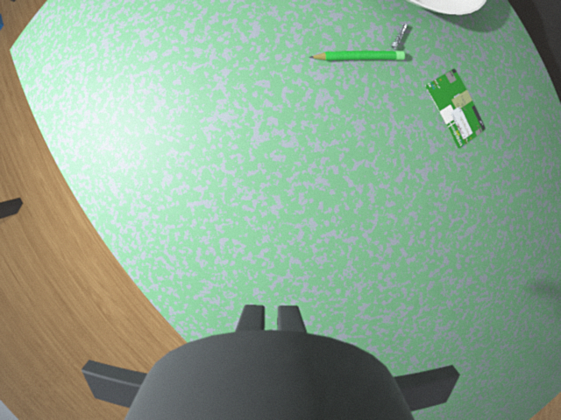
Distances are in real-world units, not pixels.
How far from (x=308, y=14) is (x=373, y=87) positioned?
0.11 meters

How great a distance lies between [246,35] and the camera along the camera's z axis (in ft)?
0.87

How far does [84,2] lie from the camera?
0.25 metres

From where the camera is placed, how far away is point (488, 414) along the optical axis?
0.39 m

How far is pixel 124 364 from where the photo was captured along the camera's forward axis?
1192 millimetres

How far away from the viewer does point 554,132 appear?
0.27m

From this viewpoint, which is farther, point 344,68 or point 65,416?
point 65,416

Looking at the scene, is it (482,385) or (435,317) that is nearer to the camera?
(435,317)

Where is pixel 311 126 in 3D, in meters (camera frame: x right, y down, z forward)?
(0.033, -0.088, 0.286)

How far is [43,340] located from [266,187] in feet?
6.48

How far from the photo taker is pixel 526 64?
9.92 inches

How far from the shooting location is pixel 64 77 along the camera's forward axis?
10.83 inches

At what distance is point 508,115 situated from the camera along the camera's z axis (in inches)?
10.67

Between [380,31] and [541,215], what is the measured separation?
14.02 inches

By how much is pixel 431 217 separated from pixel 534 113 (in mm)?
236

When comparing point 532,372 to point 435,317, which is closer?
point 435,317

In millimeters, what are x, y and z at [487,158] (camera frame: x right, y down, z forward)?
(263, -65, 285)
